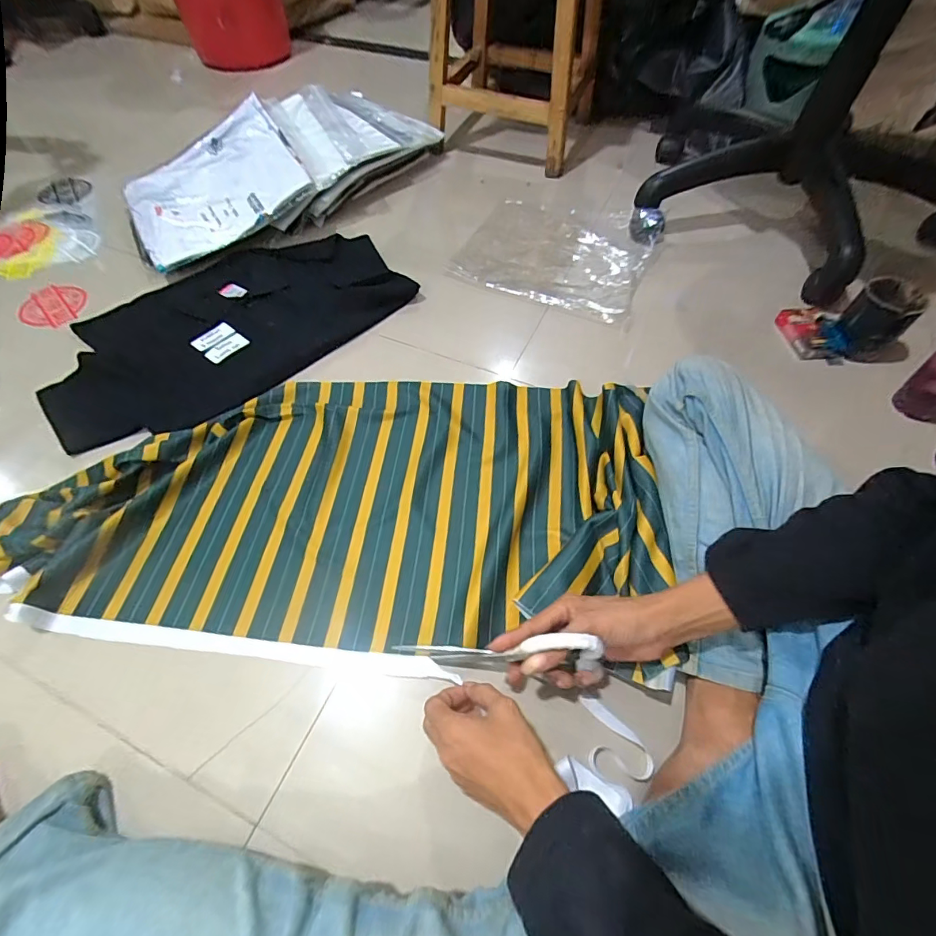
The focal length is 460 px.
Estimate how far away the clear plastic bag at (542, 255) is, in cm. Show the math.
Edge pixels: (474, 232), (640, 281)
Real size ≈ 32.4 cm
Size in the image = √((640 − 474)² + (281 − 232)²) = 173 px
Depth = focal length × real size / size in the image = 460 × 32.4 / 173 = 86.2 cm
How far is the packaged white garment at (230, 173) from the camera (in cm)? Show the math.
Edge pixels: (138, 248), (292, 149)
Real size ≈ 34.4 cm
Size in the image = √((292 − 138)² + (248 − 149)²) = 183 px
Depth = focal length × real size / size in the image = 460 × 34.4 / 183 = 86.5 cm
